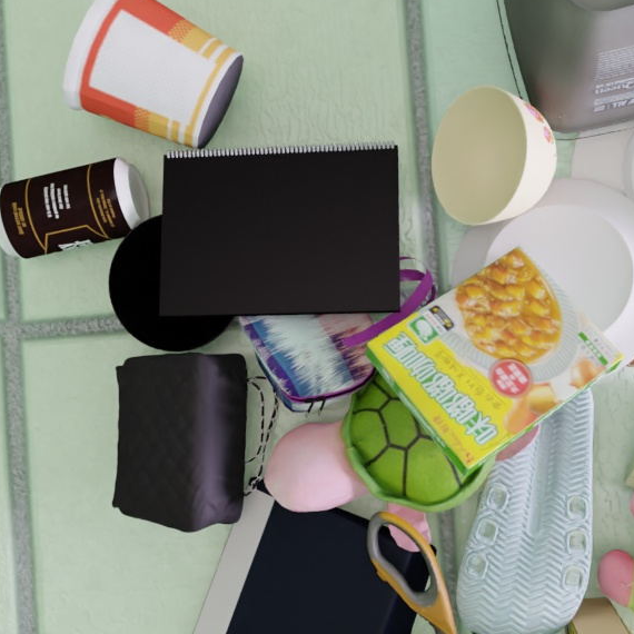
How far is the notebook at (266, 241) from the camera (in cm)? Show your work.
Opposite edges: (161, 230), (398, 230)
Actual size ≈ 20.5 cm
Apparent size = 398 − 161 = 237 px
Focal length ≈ 1020 px
Distance from the camera = focal length × actual size / apparent size = 1020 × 20.5 / 237 = 88.2 cm
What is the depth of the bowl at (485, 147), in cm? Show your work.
Opposite edges: (492, 86), (492, 223)
Actual size ≈ 12.0 cm
Apparent size = 223 − 86 = 137 px
Distance from the camera = focal length × actual size / apparent size = 1020 × 12.0 / 137 = 89.3 cm
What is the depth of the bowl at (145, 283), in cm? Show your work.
Opposite edges: (121, 241), (198, 348)
Actual size ≈ 12.1 cm
Apparent size = √((198 − 121)² + (348 − 241)²) = 132 px
Distance from the camera = focal length × actual size / apparent size = 1020 × 12.1 / 132 = 93.5 cm
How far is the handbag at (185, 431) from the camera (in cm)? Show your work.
Opposite edges: (194, 352), (194, 532)
Actual size ≈ 16.2 cm
Apparent size = 532 − 352 = 180 px
Distance from the camera = focal length × actual size / apparent size = 1020 × 16.2 / 180 = 91.8 cm
